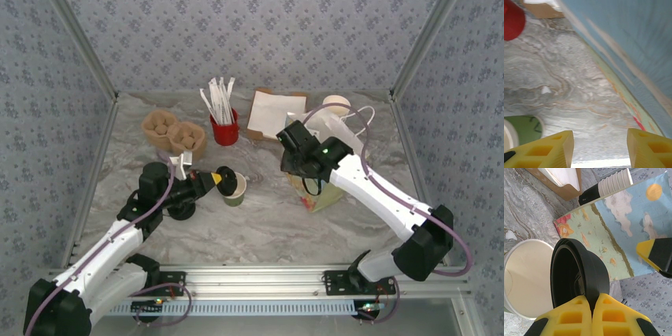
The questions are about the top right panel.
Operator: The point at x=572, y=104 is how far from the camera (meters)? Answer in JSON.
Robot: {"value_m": 0.30}
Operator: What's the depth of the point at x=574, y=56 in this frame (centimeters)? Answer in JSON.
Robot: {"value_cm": 31}
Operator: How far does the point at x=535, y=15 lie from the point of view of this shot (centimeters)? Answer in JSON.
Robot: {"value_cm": 32}
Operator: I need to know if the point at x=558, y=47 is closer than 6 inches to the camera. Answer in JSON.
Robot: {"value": false}
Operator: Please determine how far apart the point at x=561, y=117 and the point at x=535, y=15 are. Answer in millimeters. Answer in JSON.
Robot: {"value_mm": 238}
